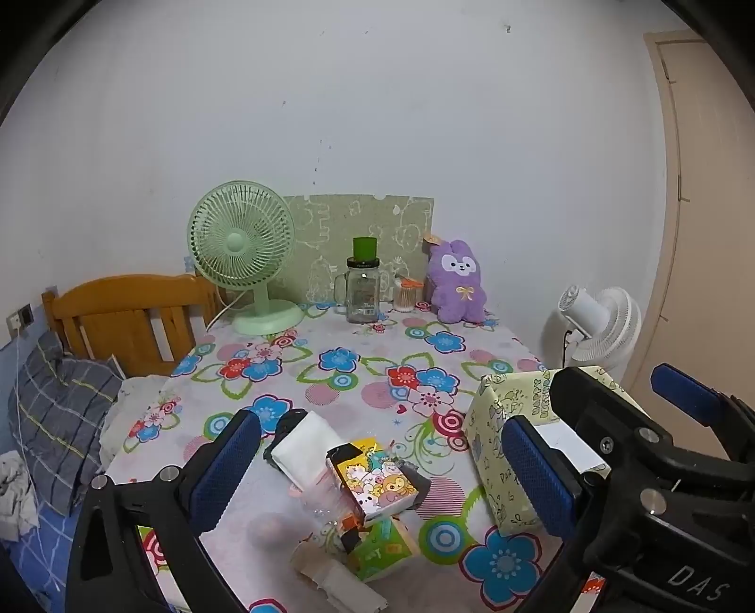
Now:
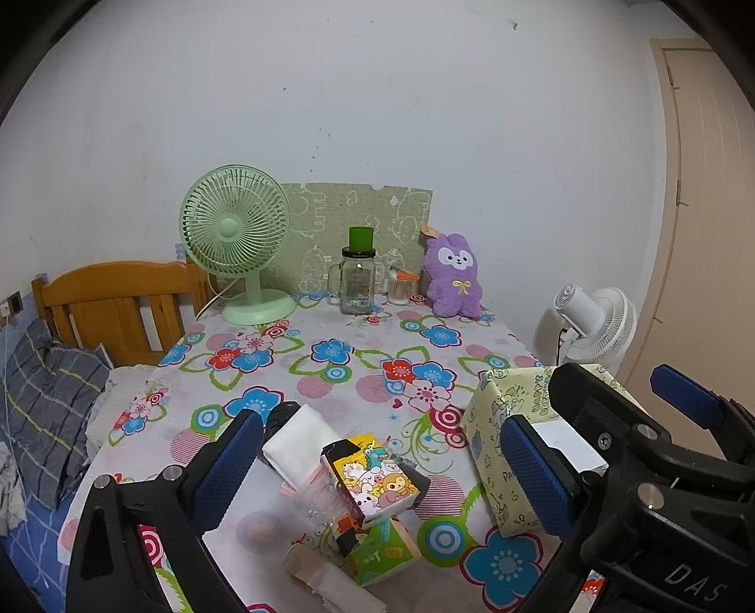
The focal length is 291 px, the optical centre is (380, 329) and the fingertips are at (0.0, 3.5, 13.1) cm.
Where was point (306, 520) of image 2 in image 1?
[313, 520]
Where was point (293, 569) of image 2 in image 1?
[299, 566]
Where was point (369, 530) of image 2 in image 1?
[370, 528]
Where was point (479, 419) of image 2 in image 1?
[478, 423]
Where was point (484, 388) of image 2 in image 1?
[482, 393]
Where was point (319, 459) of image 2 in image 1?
[324, 462]
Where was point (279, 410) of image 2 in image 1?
[288, 417]
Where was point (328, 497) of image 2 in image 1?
[332, 497]
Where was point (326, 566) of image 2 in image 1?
[330, 563]
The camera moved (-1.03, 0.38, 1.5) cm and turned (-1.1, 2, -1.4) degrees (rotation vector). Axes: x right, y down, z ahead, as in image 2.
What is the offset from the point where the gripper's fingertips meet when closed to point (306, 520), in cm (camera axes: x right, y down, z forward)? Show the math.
Match in image 1: (313, 520)
Lens distortion: too large to triangulate
Estimated depth ≈ 22.5 cm
Right of the camera ≈ -6.9 cm
Down from the camera ≈ 18.0 cm
From the fingertips = (right, down, depth) - fingertips = (-6.9, 18.0, 22.5) - (0.0, 3.5, 13.1) = (-6.9, 14.5, 9.4) cm
Would closing now pinch that exact spot? no
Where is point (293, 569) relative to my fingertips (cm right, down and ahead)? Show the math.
Match in image 1: (299, 566)
Lens distortion: too large to triangulate
Estimated depth ≈ 16.8 cm
Right of the camera ≈ -7.0 cm
Down from the camera ≈ 19.5 cm
From the fingertips = (right, down, depth) - fingertips = (-7.0, 19.5, 16.8) - (0.0, 3.5, 13.1) = (-7.0, 16.0, 3.7) cm
Would closing now pinch that exact spot? no
